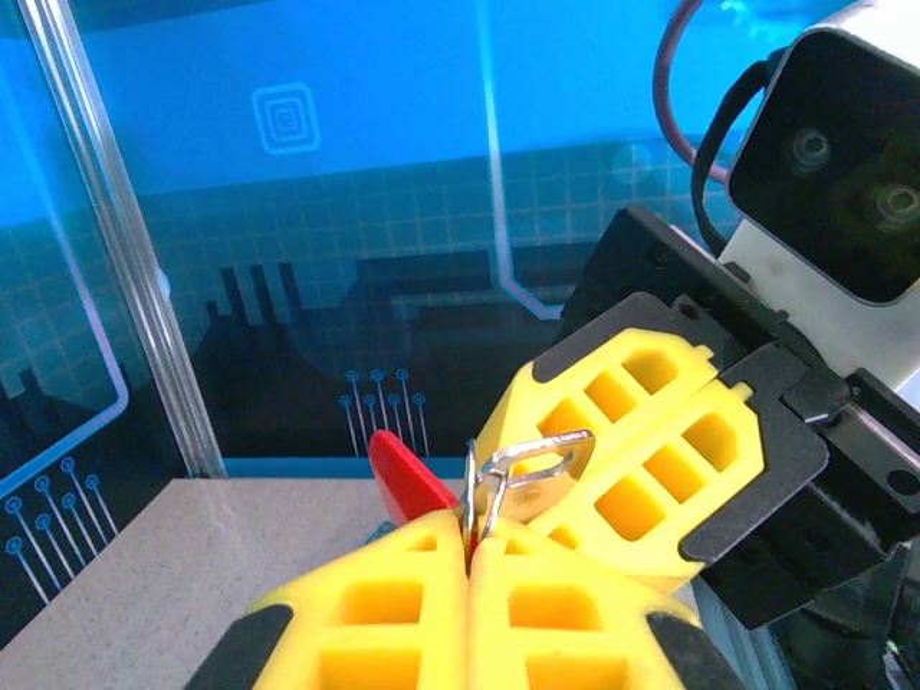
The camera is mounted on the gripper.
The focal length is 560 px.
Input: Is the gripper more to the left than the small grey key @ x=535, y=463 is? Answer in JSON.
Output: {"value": true}
